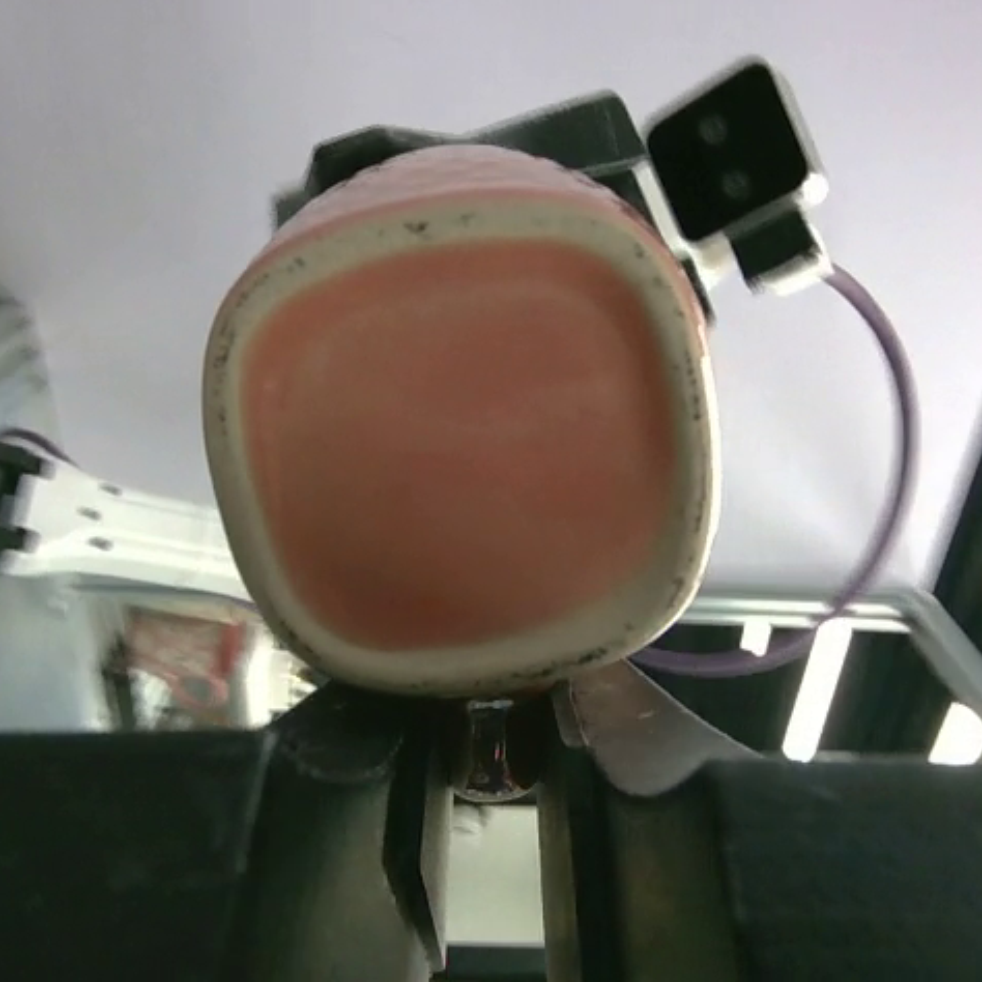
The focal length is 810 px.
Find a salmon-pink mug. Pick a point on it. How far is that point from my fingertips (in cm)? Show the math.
Where the fingertips would meet: at (494, 590), depth ~ 14.9 cm
Salmon-pink mug: at (458, 382), depth ~ 7.5 cm
Ahead = object depth - fingertip depth = 7.5 - 14.9 = -7.4 cm
Right of the fingertips ~ -0.4 cm
Down from the fingertips ~ -2.9 cm
Straight-line distance = sqrt(ahead**2 + right**2 + down**2) = sqrt((-7.4)**2 + (-0.4)**2 + (-2.9)**2) = 8.0 cm
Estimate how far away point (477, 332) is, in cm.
7.4
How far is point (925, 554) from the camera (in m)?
0.88
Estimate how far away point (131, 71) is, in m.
0.65
